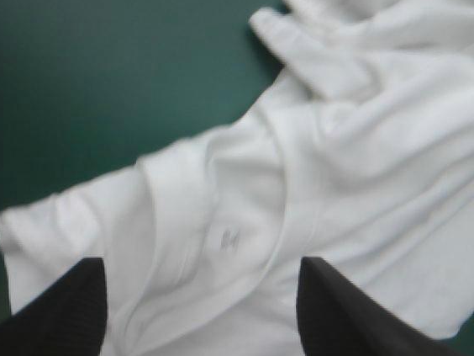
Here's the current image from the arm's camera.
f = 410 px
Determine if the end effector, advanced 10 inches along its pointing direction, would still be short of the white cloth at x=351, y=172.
No.
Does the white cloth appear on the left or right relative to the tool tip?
Right.
